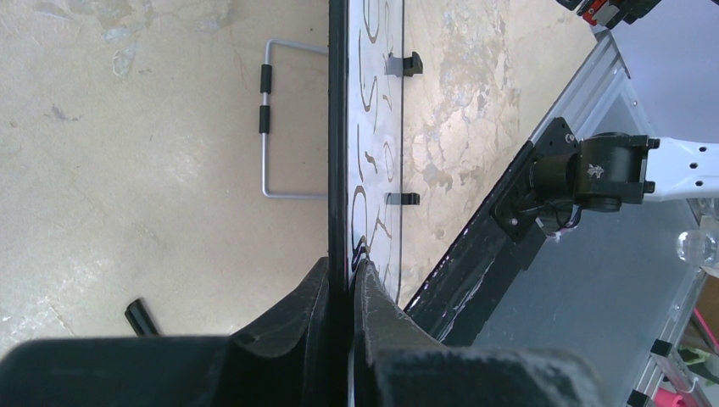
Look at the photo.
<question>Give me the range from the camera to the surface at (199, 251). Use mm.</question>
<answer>327</answer>
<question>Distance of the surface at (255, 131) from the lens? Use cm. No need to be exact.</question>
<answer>35</answer>
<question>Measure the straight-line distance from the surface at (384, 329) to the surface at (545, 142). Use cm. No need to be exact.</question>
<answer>54</answer>
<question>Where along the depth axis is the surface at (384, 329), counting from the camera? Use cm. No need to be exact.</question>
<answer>8</answer>
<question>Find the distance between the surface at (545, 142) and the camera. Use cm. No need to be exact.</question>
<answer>53</answer>
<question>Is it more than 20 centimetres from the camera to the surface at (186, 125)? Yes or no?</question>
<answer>yes</answer>
